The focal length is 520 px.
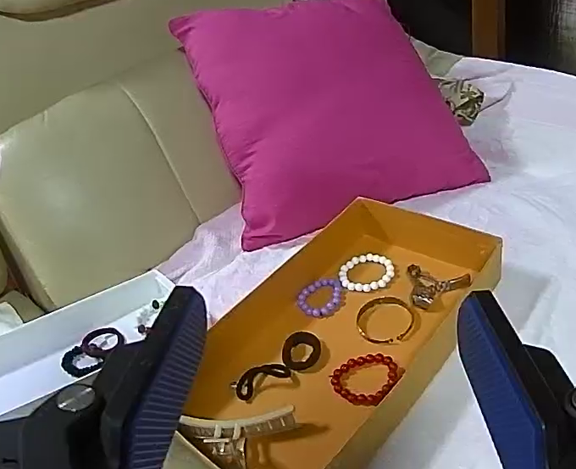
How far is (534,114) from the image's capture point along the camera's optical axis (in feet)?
2.669

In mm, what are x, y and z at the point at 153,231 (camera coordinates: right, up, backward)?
(-185, 0, -705)

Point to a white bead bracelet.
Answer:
[366, 272]

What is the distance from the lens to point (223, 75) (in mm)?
703

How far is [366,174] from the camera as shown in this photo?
2.296 ft

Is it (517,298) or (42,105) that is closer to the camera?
(517,298)

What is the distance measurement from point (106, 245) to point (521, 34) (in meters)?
1.058

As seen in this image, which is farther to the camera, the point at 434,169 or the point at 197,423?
the point at 434,169

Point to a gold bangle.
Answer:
(384, 319)

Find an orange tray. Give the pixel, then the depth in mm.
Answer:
(455, 232), 568 mm

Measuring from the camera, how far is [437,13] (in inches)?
44.24

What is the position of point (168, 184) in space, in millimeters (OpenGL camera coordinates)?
(-169, 67, -717)

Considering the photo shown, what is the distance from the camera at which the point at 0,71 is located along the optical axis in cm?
68.1

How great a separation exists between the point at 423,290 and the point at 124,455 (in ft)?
1.645

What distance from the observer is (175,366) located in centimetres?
11.6

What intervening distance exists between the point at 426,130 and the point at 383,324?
33.3 centimetres

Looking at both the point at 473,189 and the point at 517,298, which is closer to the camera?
the point at 517,298

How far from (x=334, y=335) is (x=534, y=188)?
16.30 inches

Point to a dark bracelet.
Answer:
(91, 353)

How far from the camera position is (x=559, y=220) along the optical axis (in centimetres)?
63.8

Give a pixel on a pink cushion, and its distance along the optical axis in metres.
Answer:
[319, 105], 0.691 metres

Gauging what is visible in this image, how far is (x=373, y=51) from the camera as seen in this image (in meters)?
0.746

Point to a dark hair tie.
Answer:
(298,353)
